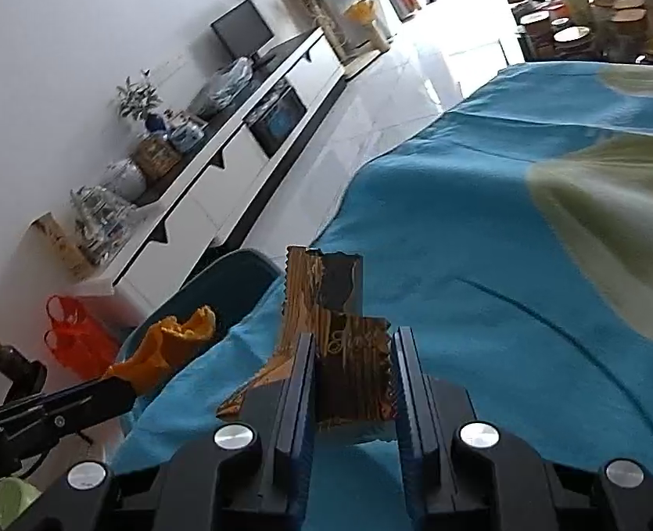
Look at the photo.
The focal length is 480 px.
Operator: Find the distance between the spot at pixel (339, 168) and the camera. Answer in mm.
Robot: Around 2165 mm.
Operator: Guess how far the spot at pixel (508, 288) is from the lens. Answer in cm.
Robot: I'd say 21.0 cm.
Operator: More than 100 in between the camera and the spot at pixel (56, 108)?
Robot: no
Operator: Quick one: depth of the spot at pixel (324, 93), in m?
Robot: It's 2.741 m away.
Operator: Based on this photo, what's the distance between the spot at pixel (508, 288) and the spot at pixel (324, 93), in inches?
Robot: The distance is about 107.7 in.
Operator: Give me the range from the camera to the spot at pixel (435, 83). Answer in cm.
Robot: Roughly 233.7 cm from the viewpoint.
